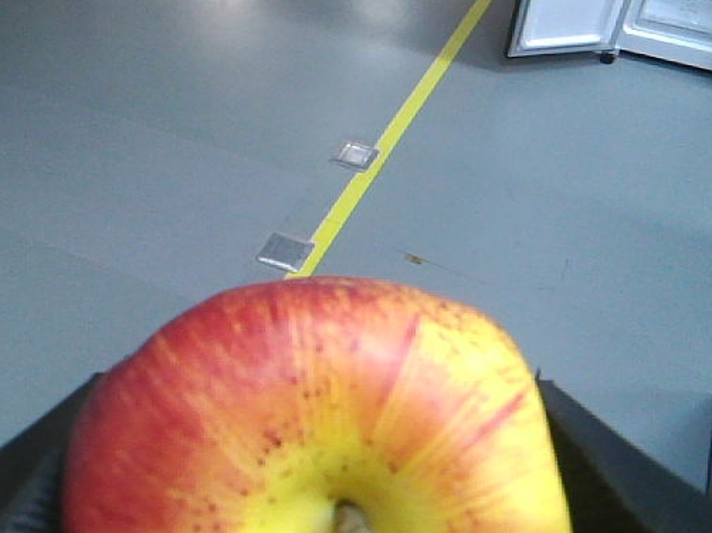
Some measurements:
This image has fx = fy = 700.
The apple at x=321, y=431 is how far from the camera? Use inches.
3.5 inches.
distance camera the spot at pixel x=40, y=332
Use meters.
1.585 meters.
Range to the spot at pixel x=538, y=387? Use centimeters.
10.5 centimeters.
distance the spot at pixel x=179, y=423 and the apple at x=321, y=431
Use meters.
0.018 meters.
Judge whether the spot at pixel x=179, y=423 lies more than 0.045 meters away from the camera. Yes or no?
Yes.
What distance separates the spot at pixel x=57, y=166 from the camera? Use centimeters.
198.8 centimeters.
